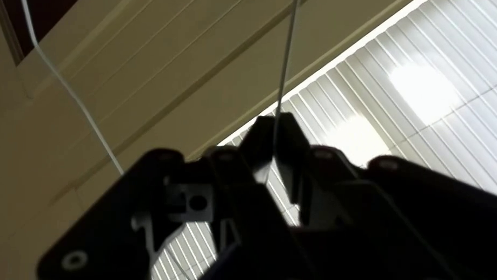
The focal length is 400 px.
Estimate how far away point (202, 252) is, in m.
0.116
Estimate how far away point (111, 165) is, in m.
0.999
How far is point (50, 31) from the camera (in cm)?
116.5
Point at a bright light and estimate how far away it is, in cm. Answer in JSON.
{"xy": [425, 89], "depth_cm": 68.0}
